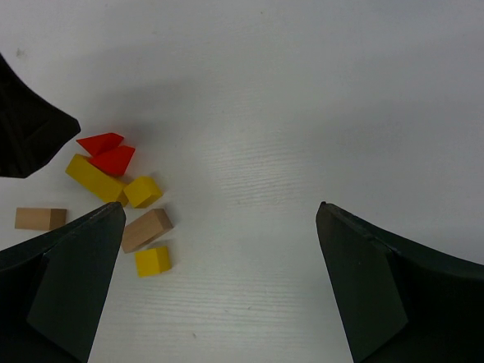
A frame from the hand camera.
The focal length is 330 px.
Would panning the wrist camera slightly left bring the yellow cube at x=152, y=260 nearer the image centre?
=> Yes.
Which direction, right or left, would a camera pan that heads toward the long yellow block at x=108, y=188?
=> Left.
